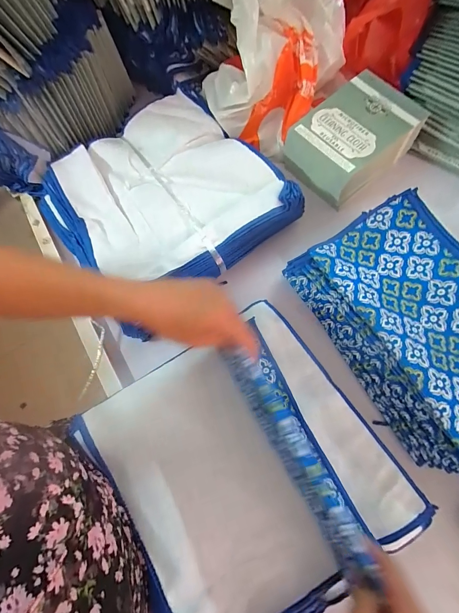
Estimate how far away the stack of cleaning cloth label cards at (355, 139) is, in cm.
46.2
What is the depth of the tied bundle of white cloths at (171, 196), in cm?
45.8
